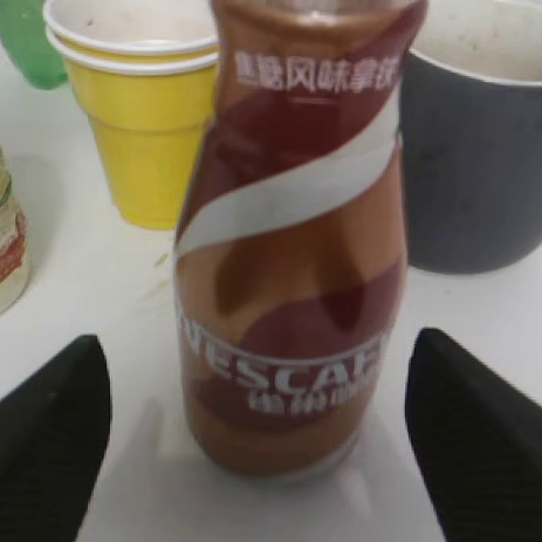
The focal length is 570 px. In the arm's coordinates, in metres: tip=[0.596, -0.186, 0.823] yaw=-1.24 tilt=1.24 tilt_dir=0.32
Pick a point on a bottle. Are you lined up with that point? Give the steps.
Bottle: pixel (290, 242)
Where the gripper would land if it went straight down: (262, 380)
Error right in the picture: about 0.004 m
Error up in the picture: about 0.008 m
Picture right, in the arm's axes = (cos(yaw), sin(yaw)) = (cos(-1.24), sin(-1.24)) = (0.325, -0.946)
Picture up, in the arm's axes = (-sin(yaw), cos(yaw)) = (0.946, 0.325)
Move = error right * picture right + error up * picture up = 0.004 * (0.325, -0.946) + 0.008 * (0.946, 0.325) = (0.009, -0.001) m
Target = tip + move = (0.596, -0.186) + (0.009, -0.001) = (0.605, -0.187) m
Length of the move = sqrt(0.009^2 + (-0.001)^2) = 0.009 m
Lined up (within 0.02 m)? 0.009 < 0.02, so yes
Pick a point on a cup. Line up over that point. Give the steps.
Cup: pixel (495, 52)
Where the gripper would land if it went straight down: (262, 380)
Error right in the picture: about 0.097 m
Error up in the picture: about 0.155 m
Picture right, in the arm's axes = (cos(yaw), sin(yaw)) = (cos(-1.24), sin(-1.24)) = (0.325, -0.946)
Picture up, in the arm's axes = (-sin(yaw), cos(yaw)) = (0.946, 0.325)
Move = error right * picture right + error up * picture up = 0.097 * (0.325, -0.946) + 0.155 * (0.946, 0.325) = (0.178, -0.041) m
Target = tip + move = (0.596, -0.186) + (0.178, -0.041) = (0.774, -0.227) m
Length of the move = sqrt(0.178^2 + (-0.041)^2) = 0.183 m
Already lined up (within 0.02 m)? 0.183 >= 0.02, so no
